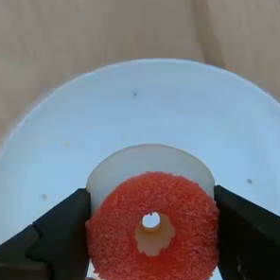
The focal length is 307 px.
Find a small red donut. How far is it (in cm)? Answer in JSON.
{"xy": [150, 235], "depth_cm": 8.8}
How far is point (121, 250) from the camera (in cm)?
8.4
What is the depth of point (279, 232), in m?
0.069
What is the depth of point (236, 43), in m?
0.172
